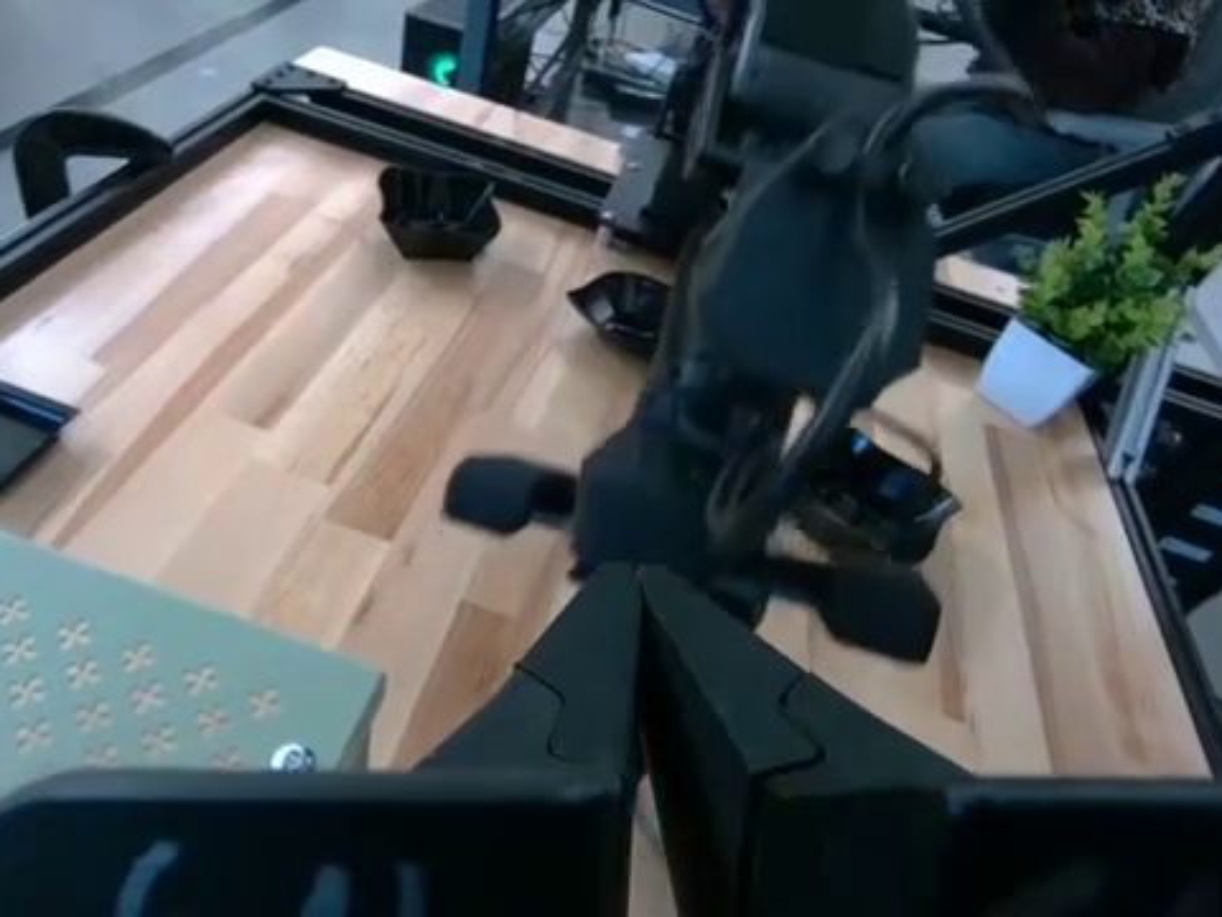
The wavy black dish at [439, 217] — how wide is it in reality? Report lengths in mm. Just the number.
84
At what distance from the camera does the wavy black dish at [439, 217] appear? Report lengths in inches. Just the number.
23.8
